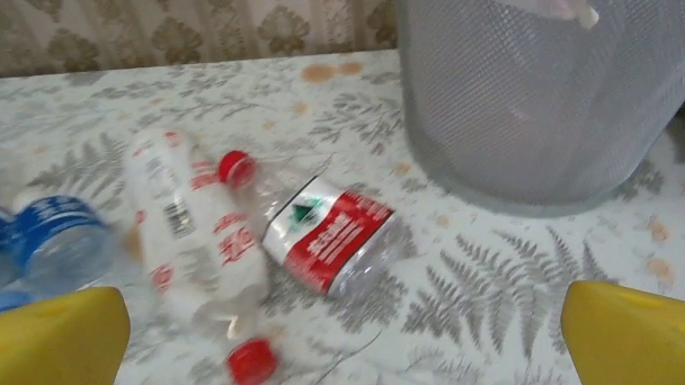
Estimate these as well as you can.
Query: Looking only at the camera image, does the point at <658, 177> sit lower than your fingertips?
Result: no
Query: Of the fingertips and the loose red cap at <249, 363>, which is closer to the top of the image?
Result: the fingertips
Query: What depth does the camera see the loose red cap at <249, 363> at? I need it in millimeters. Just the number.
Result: 270
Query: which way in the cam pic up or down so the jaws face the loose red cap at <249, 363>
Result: down
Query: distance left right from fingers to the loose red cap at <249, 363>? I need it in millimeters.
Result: left: 56
